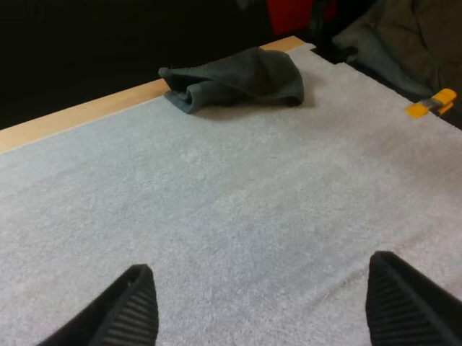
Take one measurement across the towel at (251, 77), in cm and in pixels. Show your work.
Physical size ≈ 22.6 cm
Edge pixels: (168, 84), (300, 74)
Apparent size = √((300 - 168)² + (84 - 74)²) = 132 px
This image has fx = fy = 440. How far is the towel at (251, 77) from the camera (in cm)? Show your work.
Distance from the camera = focal length × physical size / apparent size = 440 × 22.6 / 132 = 75.3 cm
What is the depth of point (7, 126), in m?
0.67
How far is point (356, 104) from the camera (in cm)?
74.9
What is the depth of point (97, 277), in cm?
47.3
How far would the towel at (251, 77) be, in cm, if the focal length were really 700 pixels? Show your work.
Distance from the camera = focal length × physical size / apparent size = 700 × 22.6 / 132 = 119.8 cm
